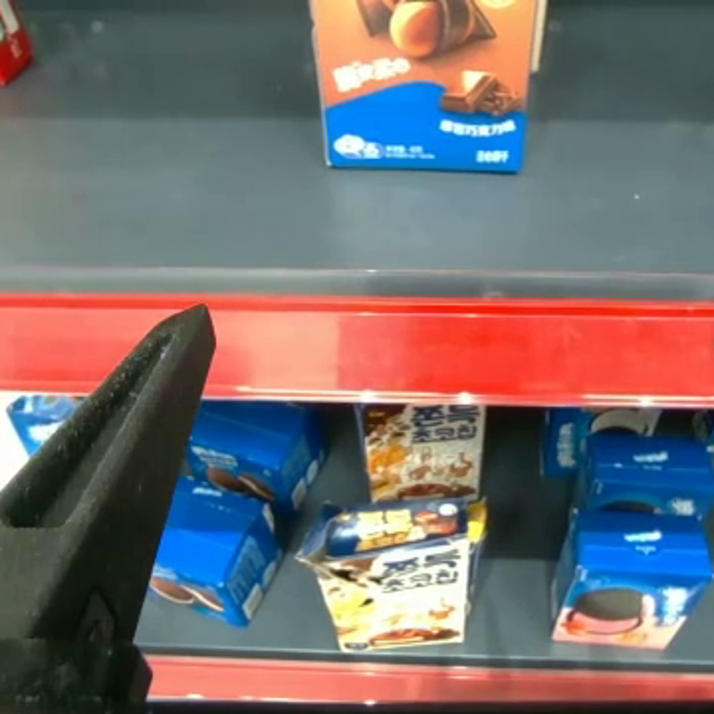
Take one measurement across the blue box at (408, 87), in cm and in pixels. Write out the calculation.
Physical size ≈ 8.1 cm
Edges: (320, 87), (528, 87)
Size in pixels = 528 − 320 = 208 px
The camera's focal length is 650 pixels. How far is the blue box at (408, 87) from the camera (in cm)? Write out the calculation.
Depth = focal length × physical size ÷ size in pixels = 650 × 8.1 ÷ 208 = 25.3 cm
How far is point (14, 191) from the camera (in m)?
0.267
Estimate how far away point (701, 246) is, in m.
0.243
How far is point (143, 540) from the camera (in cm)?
9.2
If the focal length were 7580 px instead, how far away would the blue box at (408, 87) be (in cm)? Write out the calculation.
Depth = focal length × physical size ÷ size in pixels = 7580 × 8.1 ÷ 208 = 295.2 cm
